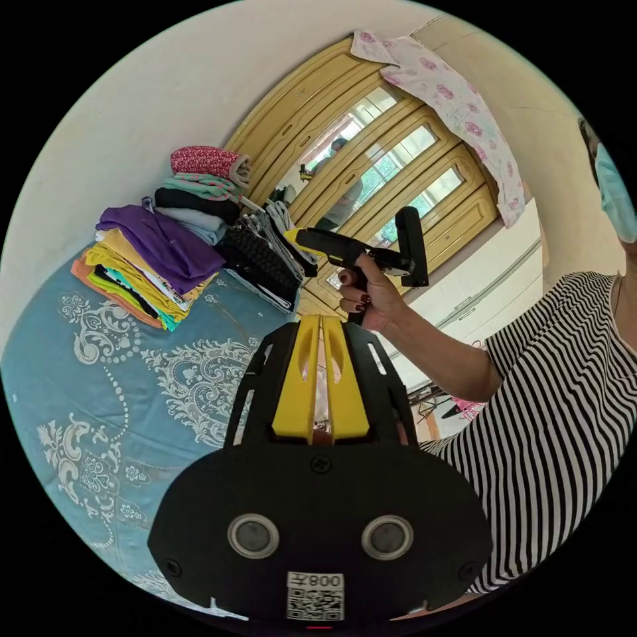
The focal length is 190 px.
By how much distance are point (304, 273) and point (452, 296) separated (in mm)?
1387

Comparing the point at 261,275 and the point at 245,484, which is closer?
the point at 245,484

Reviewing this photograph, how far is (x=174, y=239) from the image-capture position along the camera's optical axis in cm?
40.9

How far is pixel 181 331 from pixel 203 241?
1.042ft

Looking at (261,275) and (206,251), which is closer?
(206,251)

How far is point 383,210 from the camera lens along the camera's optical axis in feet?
3.384

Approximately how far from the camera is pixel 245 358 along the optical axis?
1.958ft

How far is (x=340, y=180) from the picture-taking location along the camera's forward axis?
2.948 feet

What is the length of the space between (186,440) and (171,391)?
0.434 ft

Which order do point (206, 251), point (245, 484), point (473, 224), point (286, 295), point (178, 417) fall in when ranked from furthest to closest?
1. point (473, 224)
2. point (286, 295)
3. point (206, 251)
4. point (178, 417)
5. point (245, 484)

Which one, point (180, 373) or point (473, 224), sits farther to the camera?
point (473, 224)

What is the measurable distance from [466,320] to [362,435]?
6.812 feet

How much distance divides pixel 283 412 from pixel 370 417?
3.4 centimetres

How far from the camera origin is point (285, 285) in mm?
786

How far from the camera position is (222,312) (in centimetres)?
63.5

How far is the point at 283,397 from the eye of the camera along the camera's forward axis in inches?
2.85

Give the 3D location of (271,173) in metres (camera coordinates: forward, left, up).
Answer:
(0.813, 0.279, 0.833)

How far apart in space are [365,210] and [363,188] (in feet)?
0.481

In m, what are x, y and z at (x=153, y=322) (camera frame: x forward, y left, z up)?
(0.423, 0.501, 0.006)

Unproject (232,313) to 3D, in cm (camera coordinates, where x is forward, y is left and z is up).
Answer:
(66.6, 33.9, 4.1)

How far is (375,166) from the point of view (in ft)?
2.892

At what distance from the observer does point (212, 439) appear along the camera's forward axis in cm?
37.7

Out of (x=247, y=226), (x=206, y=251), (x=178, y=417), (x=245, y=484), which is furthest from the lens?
(x=247, y=226)
